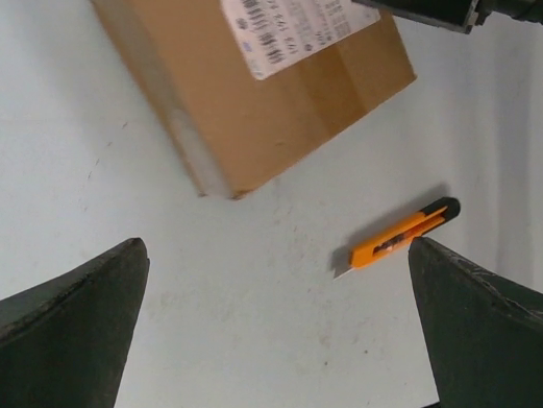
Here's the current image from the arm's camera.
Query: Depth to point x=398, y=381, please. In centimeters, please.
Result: roughly 50.4 centimeters
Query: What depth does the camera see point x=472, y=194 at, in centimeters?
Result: roughly 54.0 centimeters
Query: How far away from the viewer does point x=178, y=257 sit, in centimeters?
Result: roughly 37.2 centimeters
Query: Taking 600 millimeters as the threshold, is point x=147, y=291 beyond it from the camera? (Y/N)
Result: N
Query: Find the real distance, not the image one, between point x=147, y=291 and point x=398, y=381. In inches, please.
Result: roughly 12.2 inches
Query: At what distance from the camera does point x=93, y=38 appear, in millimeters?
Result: roughly 329 millimeters
